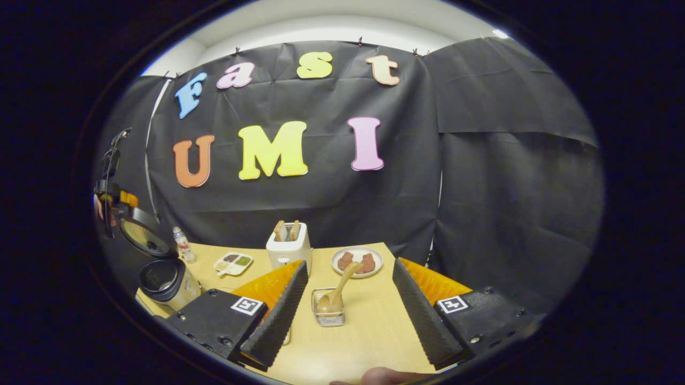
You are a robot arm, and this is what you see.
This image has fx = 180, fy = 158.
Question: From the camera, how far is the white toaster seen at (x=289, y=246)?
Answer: 48.3 cm

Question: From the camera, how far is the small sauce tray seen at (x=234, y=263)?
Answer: 54.1 cm

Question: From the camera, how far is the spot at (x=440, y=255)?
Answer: 86.1 cm

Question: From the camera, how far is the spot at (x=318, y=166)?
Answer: 79.6 cm

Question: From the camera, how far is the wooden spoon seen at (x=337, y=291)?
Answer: 34.7 cm

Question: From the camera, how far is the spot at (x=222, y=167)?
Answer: 69.9 cm

